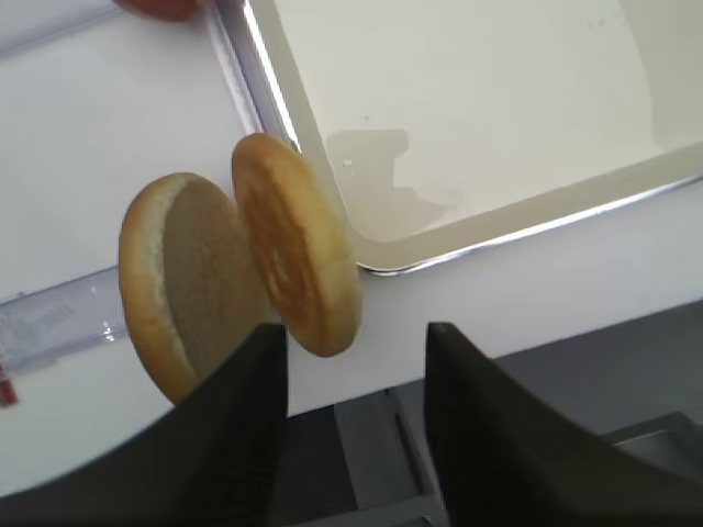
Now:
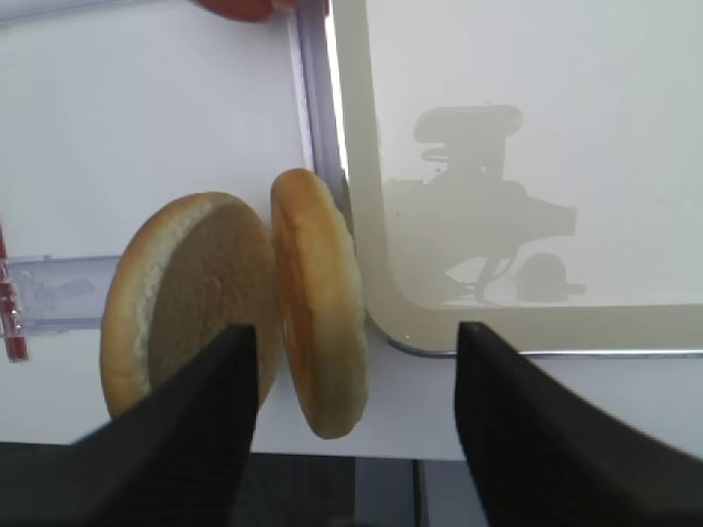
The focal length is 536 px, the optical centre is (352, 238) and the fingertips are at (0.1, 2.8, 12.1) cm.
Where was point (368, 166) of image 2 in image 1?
[308, 127]
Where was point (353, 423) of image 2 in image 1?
[354, 332]
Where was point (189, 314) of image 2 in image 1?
[190, 273]
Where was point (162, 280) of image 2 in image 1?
[163, 240]
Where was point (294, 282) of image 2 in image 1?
[277, 215]
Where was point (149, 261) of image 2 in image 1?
[148, 227]
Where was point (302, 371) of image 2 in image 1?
[304, 304]
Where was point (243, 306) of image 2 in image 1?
[230, 271]
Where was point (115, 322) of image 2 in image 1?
[132, 279]
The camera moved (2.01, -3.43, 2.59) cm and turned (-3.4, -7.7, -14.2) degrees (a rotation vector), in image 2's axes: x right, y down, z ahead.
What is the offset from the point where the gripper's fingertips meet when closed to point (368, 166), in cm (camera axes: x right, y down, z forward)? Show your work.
Match in image 1: (308, 127)
Lens distortion: small
With the camera's turn undone = (308, 127) rotated by (3.4, 7.7, 14.2) degrees = (412, 95)
Disparity in y = 95 - 166 = -71 px
Pixels from centre = 95 - 238 = -143 px
Depth = (focal length * move down - pixels from centre * move ahead) / disparity = (536 * (-3.43) - (-143) * 2.59) / (-71) = (-1838.48 - (-370.37)) / (-71) = -1468.11 / (-71) = 20.7 cm
Right of the camera = (x - centre x) * depth / focal length = (368 - 352) * 20.7 / 536 = 0.6 cm
Down from the camera = (y - centre y) * depth / focal length = (166 - 238) * 20.7 / 536 = -2.8 cm
Offset = (right, down, depth) - fingertips = (0.6, -2.8, 20.7) - (0.1, 2.8, 12.1) = (0.5, -5.6, 8.6) cm
Is that point where the fingertips would close? no
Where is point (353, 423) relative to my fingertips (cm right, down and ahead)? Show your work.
Match in image 1: (354, 332)
Lens distortion: small
With the camera's turn undone = (354, 332) rotated by (3.4, 7.7, 14.2) degrees = (406, 307)
Disparity in y = 307 - 423 = -116 px
Pixels from centre = 307 - 238 = 69 px
Depth = (focal length * move down - pixels from centre * move ahead) / disparity = (536 * (-3.43) - 69 * 2.59) / (-116) = (-1838.48 - 178.71) / (-116) = -2017.19 / (-116) = 17.4 cm
Right of the camera = (x - centre x) * depth / focal length = (353 - 352) * 17.4 / 536 = 0.0 cm
Down from the camera = (y - centre y) * depth / focal length = (423 - 238) * 17.4 / 536 = 6.0 cm
Offset = (right, down, depth) - fingertips = (0.0, 6.0, 17.4) - (0.1, 2.8, 12.1) = (-0.1, 3.2, 5.3) cm
Is that point where the fingertips would close? no
